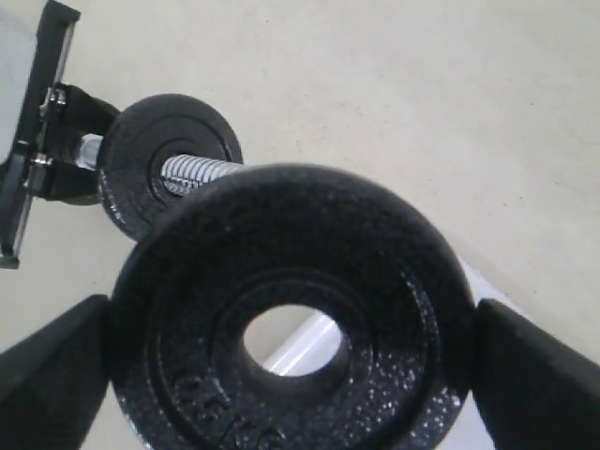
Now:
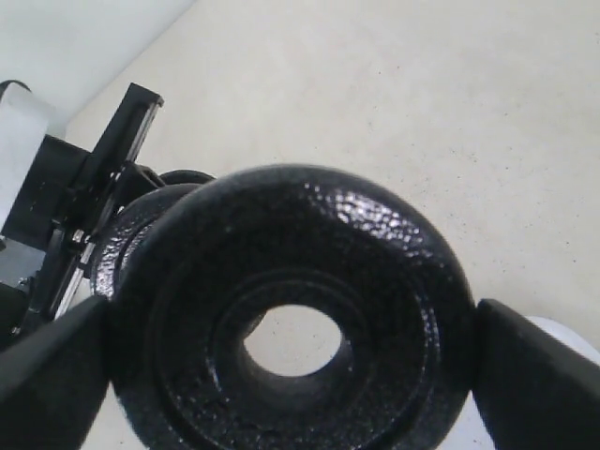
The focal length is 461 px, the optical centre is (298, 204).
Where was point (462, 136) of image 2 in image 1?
[349, 92]
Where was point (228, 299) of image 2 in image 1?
moved
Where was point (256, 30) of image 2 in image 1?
out of view
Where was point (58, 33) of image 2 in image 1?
out of view
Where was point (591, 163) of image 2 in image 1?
[443, 121]
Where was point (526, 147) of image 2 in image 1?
[398, 105]
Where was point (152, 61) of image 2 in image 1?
out of view
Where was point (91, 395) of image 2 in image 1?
on the gripper
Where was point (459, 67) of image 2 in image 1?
[341, 28]
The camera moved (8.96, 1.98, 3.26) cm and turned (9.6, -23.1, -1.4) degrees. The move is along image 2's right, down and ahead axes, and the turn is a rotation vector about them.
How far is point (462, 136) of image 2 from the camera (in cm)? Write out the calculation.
Same point in image 1: (349, 92)
Lens distortion: small
Without the rotation = (349, 92) rotated by (-9.6, 23.1, 1.4) degrees = (556, 166)
Disparity in x = 556 - 462 = 94 px
Pixels from centre = 556 - 298 = 258 px
Depth = (focal length * move right - pixels from centre * move ahead) / disparity = (461 * 8.96 - 258 * 3.26) / 94 = (4130.56 - 841.08) / 94 = 3289.48 / 94 = 35.0 cm
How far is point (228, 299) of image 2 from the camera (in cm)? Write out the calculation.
Same point in image 1: it moved, so can't triangulate
Depth ~ 9.7 cm
